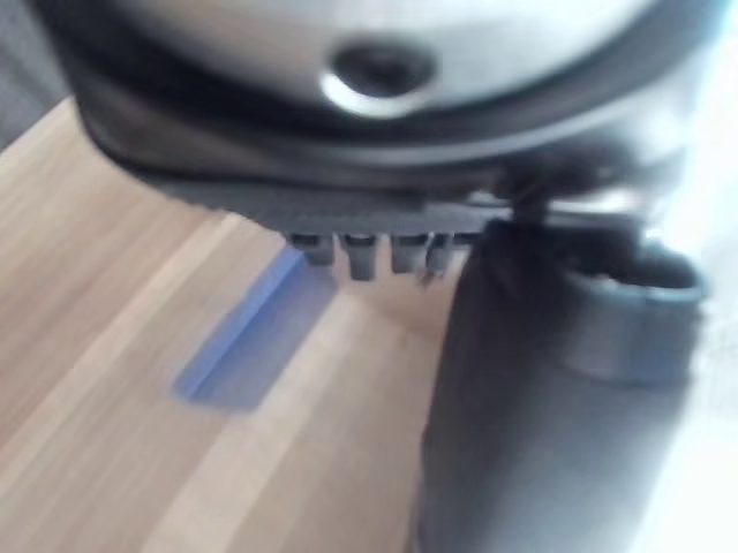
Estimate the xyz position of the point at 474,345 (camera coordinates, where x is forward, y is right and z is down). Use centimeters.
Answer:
(6.9, 1.8, 0.9)

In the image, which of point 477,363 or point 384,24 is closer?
point 384,24

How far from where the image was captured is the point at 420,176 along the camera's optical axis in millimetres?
56

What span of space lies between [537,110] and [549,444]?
0.06 m

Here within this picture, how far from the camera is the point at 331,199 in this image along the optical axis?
0.210ft

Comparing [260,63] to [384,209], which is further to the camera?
[384,209]

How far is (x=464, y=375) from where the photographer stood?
73 mm

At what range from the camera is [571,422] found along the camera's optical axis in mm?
60

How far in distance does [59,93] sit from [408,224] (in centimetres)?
76.5

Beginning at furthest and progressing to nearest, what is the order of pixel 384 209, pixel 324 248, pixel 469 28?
1. pixel 324 248
2. pixel 384 209
3. pixel 469 28

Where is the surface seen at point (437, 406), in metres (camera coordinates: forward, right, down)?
(0.083, 0.013, 0.026)

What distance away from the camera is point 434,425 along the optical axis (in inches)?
3.30

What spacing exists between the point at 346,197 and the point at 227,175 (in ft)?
0.07

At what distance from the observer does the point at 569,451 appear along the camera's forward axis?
2.52 inches

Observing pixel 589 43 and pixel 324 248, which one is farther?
pixel 324 248

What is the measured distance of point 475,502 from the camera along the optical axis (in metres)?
0.08

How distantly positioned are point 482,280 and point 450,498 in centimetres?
5.1

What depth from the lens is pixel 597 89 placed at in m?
0.04

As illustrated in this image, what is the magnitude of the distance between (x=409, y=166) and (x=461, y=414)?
2.02 inches

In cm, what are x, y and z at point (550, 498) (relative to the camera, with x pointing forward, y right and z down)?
(7.0, 3.4, 4.0)

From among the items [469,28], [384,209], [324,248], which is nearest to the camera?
[469,28]

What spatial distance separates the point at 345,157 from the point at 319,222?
0.03 metres

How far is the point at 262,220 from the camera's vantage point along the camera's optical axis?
3.22 inches
